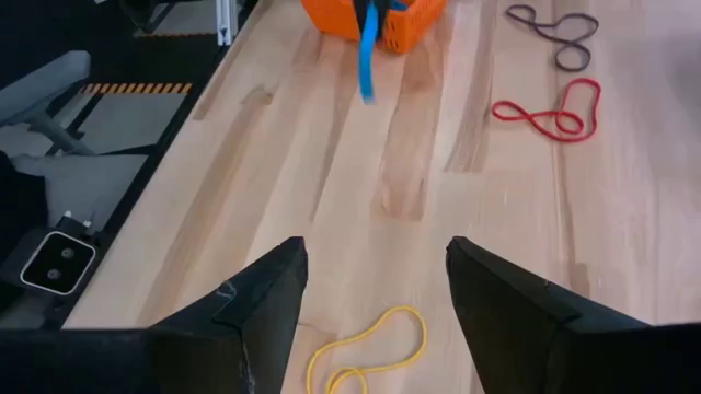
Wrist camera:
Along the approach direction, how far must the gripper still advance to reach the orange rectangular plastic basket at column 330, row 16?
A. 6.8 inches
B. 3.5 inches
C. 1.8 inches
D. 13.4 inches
D
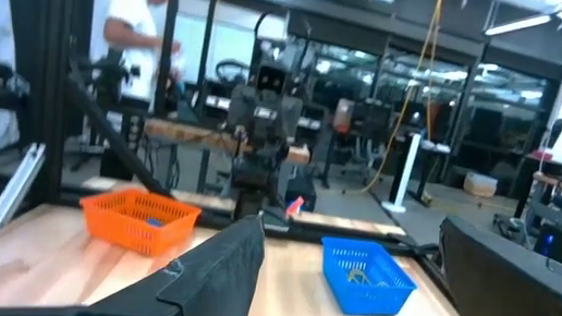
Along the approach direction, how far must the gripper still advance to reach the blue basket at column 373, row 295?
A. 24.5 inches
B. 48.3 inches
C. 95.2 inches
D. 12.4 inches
D
